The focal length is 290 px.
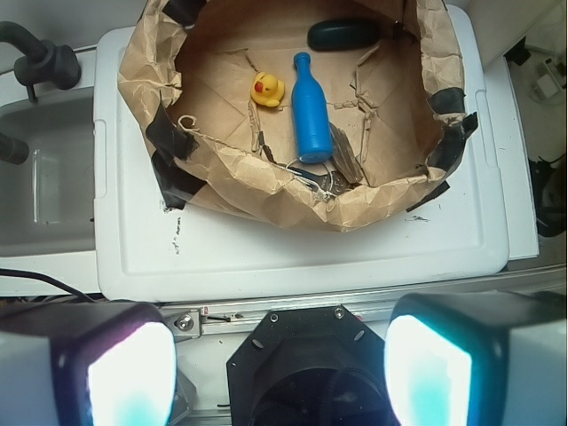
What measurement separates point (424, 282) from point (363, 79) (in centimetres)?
23.3

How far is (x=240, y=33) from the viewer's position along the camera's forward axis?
1.035ft

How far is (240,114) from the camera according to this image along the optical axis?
0.318 m

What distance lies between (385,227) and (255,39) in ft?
0.833

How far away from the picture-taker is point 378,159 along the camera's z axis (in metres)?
0.307

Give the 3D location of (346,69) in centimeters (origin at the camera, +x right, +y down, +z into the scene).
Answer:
(8.5, -16.3, 31.8)

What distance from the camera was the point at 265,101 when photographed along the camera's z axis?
310mm

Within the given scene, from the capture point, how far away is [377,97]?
1.022 ft

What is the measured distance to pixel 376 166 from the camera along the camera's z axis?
1.008 feet

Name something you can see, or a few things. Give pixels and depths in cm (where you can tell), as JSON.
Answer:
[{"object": "white lid", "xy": [267, 249]}, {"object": "bottle", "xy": [311, 110], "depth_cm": 29.1}, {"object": "yellow duck", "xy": [267, 89], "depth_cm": 30.4}]

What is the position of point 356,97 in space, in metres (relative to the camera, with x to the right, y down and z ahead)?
(0.094, -0.131, 0.315)

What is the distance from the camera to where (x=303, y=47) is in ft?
1.055

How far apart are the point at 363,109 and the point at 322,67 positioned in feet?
0.213

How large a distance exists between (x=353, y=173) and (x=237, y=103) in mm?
147

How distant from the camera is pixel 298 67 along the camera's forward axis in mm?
310
